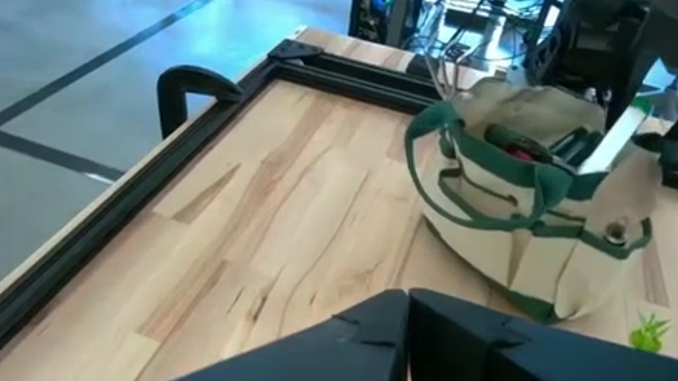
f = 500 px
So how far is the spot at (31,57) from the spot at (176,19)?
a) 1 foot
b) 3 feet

b

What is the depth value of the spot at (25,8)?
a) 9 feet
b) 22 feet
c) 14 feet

a

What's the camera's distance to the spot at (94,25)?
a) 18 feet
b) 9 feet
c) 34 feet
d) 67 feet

b

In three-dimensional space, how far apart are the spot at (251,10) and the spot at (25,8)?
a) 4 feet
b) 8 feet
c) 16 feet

a

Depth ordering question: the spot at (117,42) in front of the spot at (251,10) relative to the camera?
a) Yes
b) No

a

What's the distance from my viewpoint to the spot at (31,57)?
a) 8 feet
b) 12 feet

a

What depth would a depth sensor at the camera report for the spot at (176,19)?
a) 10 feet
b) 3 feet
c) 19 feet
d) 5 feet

a

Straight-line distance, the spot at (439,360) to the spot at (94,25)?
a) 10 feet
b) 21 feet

a

